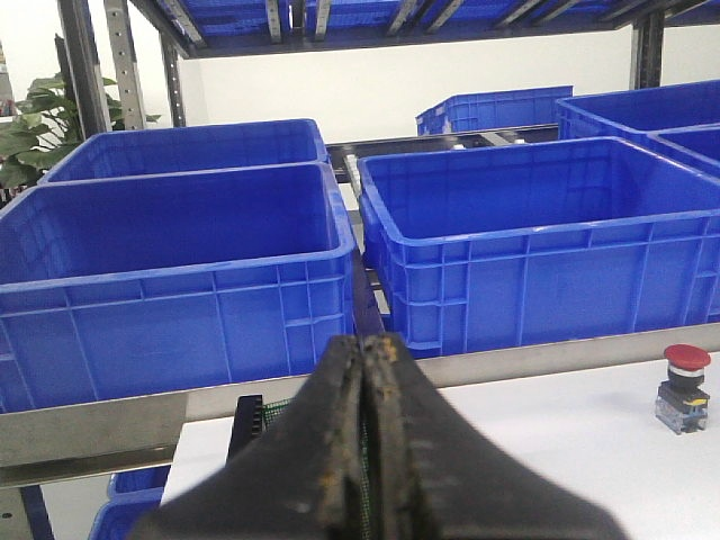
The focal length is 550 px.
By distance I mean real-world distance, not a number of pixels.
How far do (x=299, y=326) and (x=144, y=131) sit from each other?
0.702 meters

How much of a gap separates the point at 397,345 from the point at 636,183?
0.841m

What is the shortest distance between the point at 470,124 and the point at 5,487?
5.494 ft

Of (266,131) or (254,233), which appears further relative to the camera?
(266,131)

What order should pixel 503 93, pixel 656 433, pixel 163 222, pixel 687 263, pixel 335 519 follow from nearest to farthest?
1. pixel 335 519
2. pixel 656 433
3. pixel 687 263
4. pixel 163 222
5. pixel 503 93

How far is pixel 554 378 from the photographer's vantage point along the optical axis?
634 millimetres

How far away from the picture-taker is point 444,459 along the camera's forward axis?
7.0 centimetres

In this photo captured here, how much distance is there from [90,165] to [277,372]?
2.090 ft

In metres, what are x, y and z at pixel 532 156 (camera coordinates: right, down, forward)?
(0.274, -0.140, 0.882)

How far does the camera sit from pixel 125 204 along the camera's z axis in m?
0.826

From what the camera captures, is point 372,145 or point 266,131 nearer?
point 266,131

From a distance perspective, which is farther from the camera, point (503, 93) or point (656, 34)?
point (656, 34)

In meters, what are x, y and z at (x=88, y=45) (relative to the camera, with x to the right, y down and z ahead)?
(-0.595, -0.436, 1.215)

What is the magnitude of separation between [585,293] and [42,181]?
769 millimetres

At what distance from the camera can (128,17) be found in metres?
1.541

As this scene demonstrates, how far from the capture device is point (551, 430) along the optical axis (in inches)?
21.52

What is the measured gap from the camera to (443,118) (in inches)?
80.75

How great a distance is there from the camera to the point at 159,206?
2.733ft

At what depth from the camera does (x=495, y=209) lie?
90.3cm

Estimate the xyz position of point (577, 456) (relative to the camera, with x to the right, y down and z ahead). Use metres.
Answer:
(0.198, 0.193, 0.509)

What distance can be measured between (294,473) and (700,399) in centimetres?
56.3

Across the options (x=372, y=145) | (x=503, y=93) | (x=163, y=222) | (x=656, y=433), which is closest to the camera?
(x=656, y=433)

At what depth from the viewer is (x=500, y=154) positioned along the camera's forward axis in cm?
87.3
